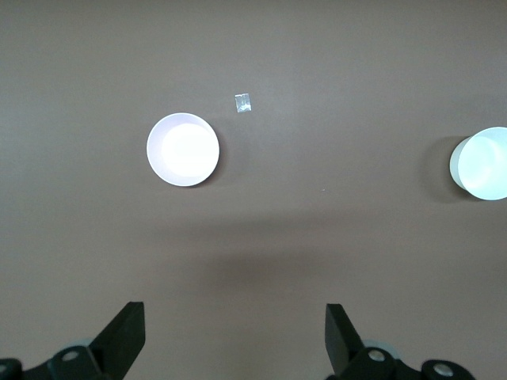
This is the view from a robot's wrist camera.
Is moving up or moving down in the wrist cam view what aims the gripper at the plain white round plastic bowl at pixel [182, 146]?
a. down
b. up
Answer: b.
Up or down, going by the wrist camera, to point the end effector at the small pale scrap?
a. down
b. up
Answer: b.
how far left-right is the plain white round plastic bowl at pixel [182, 146] relative to the hand
a. right 11.9cm
b. left 11.9cm
Answer: b.
how far in front of the tool tip is the small pale scrap, along the approach
a. 9.2cm
b. 79.2cm
c. 38.7cm
d. 18.9cm
Answer: c.
